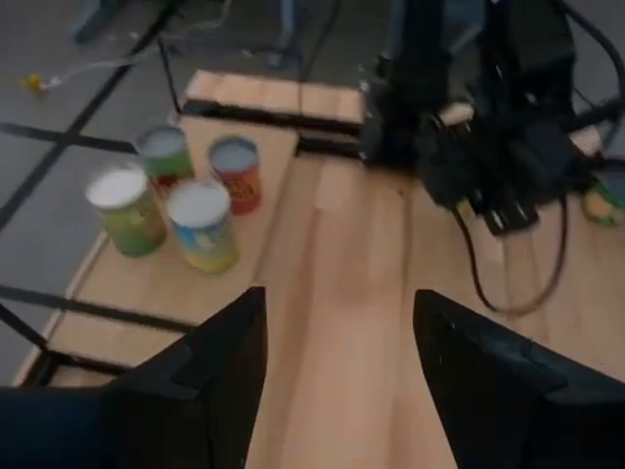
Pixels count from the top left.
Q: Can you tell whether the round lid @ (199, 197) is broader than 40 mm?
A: Yes.
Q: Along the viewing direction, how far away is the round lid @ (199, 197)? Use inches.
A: Approximately 17.9 in.
